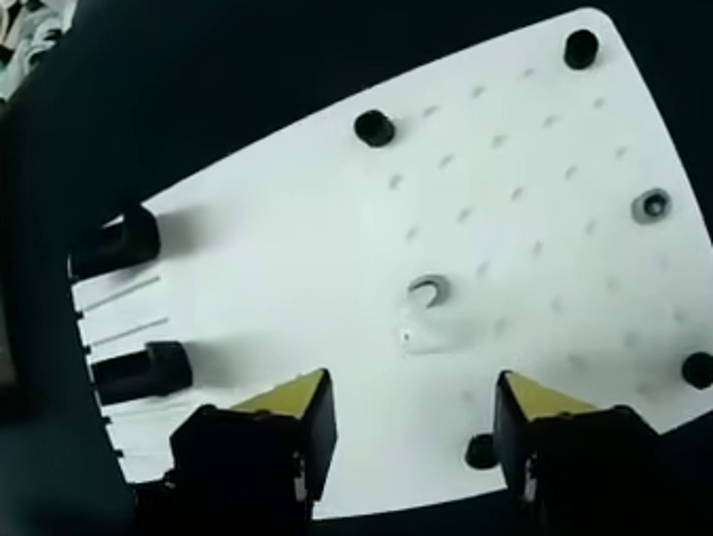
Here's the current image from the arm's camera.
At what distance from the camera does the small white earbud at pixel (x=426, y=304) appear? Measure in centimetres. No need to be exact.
15 centimetres or so.
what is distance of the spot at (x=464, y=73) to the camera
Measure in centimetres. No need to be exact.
The depth is 15 centimetres.
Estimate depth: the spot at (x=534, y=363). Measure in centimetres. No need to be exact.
Maybe 14 centimetres.
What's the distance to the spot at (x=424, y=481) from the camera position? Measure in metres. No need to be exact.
Its depth is about 0.16 metres.
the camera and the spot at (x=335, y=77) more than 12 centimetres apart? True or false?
true
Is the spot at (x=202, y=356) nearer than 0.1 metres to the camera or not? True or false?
false
